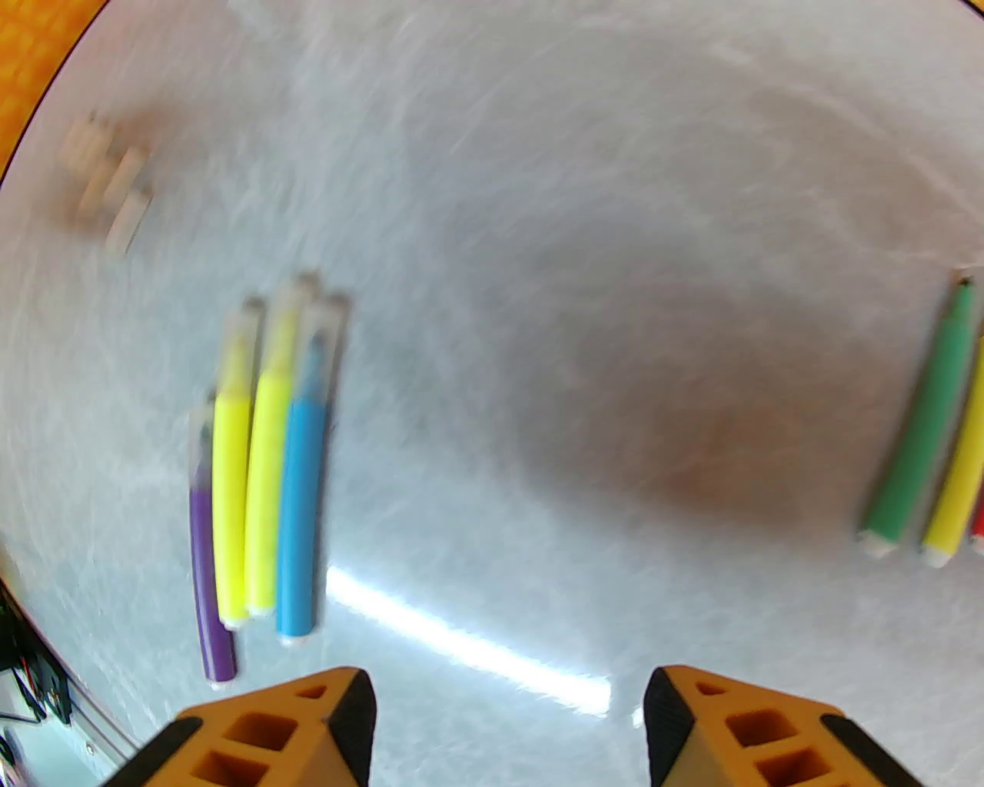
[request] How far are the fingers' ends from the purple pen @ <217, 640>?
[reply] 16.8 cm
[request] Tell me whether the jaws would still fall short of the green pen @ <900, 504> once pushed 3 cm along their axis.
[reply] Yes
[request] Tell me the along-axis distance from the gripper's tips to the blue pen @ <319, 332>.
[reply] 12.6 cm
[request] Which direction and how far sideways to align the fingertips with the blue pen @ <319, 332>?
[reply] Left: 7.1 cm
[request] Can you see if the green pen @ <900, 504> is left of the fingertips?
[reply] No
